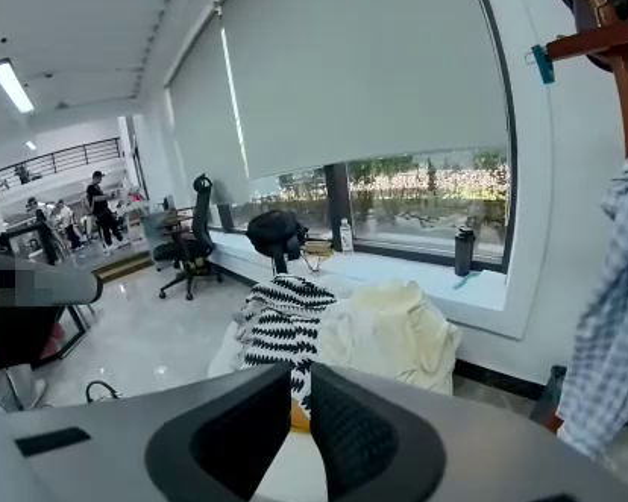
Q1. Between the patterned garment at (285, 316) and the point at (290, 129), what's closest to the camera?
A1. patterned garment at (285, 316)

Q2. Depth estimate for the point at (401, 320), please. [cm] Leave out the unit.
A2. 63.3

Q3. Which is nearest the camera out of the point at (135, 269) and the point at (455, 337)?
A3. point at (455, 337)

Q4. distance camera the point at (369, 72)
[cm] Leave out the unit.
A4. 89.3

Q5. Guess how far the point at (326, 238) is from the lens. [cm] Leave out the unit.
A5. 157.3

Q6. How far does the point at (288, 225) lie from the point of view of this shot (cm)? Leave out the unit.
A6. 149.6

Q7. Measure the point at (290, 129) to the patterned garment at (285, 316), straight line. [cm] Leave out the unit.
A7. 111.6

